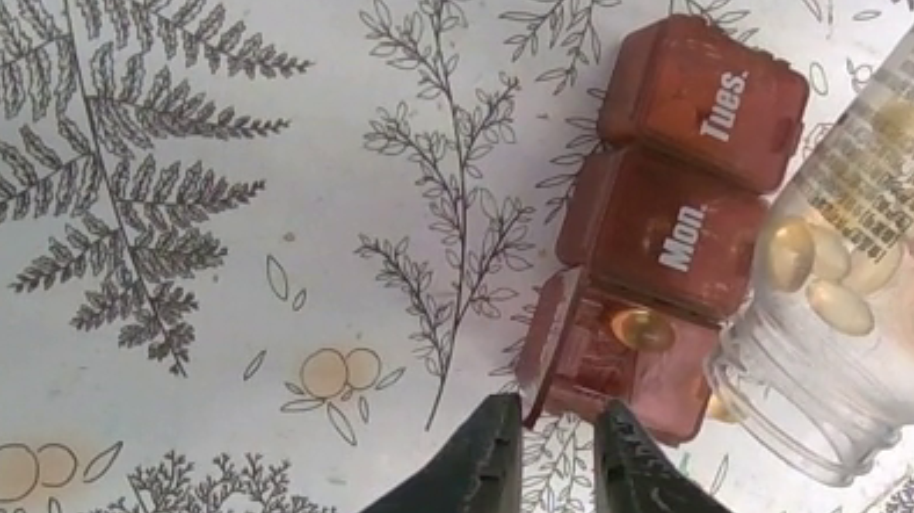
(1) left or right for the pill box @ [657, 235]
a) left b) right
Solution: b
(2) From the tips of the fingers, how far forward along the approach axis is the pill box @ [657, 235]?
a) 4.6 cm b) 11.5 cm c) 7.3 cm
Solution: a
